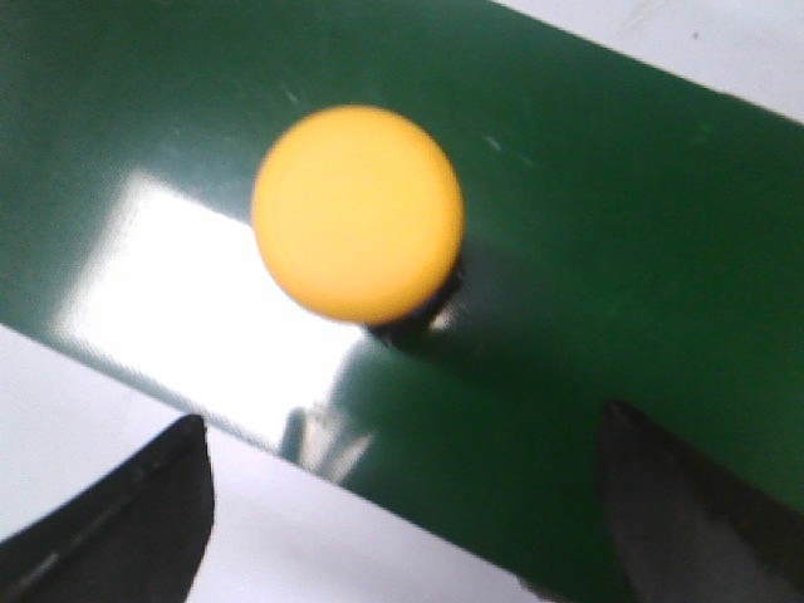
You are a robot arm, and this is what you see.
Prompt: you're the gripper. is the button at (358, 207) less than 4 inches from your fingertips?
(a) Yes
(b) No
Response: a

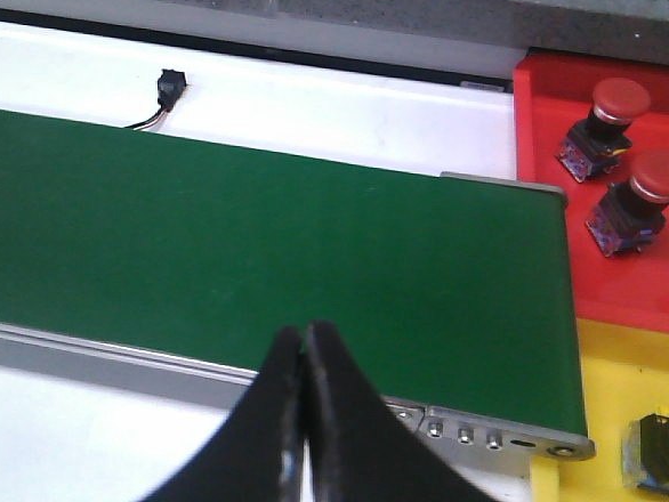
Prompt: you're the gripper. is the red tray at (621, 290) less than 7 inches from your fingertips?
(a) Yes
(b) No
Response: b

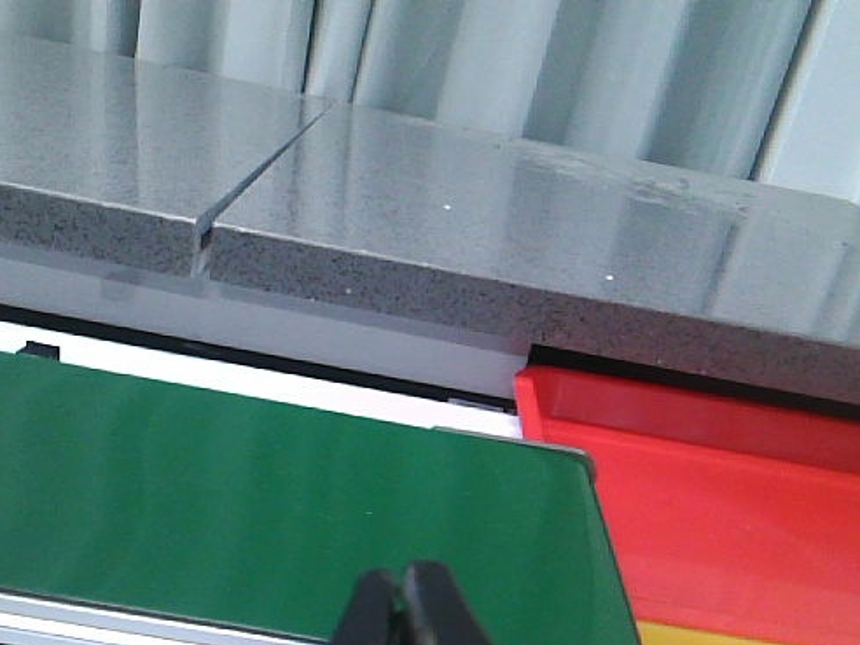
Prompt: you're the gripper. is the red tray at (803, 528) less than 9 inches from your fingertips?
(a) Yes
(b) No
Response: b

